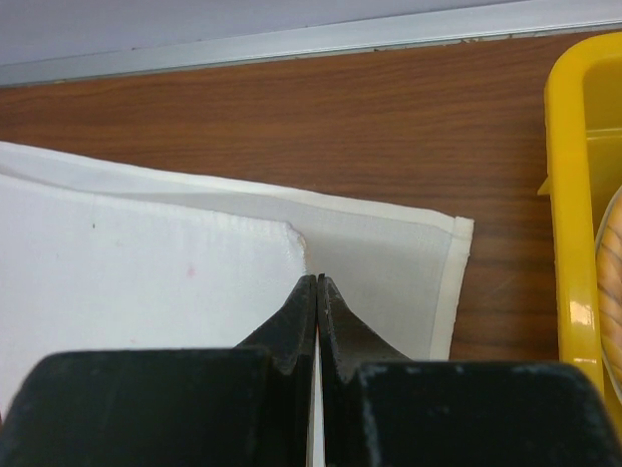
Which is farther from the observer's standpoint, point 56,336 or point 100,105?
point 100,105

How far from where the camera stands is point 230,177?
0.27 meters

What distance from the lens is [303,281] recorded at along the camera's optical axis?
5.39 inches

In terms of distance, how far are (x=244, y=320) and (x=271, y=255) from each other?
0.04 metres

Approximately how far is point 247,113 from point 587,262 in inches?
8.76

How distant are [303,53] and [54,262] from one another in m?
0.26

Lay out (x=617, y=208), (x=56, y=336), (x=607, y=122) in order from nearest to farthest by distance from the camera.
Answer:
(x=617, y=208) → (x=607, y=122) → (x=56, y=336)

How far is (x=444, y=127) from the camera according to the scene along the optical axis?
22.8 centimetres

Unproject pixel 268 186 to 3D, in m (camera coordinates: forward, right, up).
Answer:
(0.261, -0.028, 0.031)

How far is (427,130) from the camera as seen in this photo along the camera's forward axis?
0.23m

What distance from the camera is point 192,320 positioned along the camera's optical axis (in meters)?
0.26

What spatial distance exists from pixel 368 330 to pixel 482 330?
137mm

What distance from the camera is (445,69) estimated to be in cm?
23.4

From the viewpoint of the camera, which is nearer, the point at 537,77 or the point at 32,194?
the point at 537,77

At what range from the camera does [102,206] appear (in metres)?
0.31

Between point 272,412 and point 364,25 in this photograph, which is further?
point 364,25

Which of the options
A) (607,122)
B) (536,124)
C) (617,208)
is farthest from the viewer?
(536,124)

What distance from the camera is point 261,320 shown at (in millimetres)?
245

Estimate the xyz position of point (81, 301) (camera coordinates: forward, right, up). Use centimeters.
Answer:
(30.1, -17.6, -5.2)

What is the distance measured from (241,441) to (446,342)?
0.20m

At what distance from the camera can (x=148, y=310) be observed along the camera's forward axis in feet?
0.91

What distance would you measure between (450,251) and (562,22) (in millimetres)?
145

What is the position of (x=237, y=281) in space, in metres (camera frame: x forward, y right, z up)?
(0.256, -0.047, -0.031)
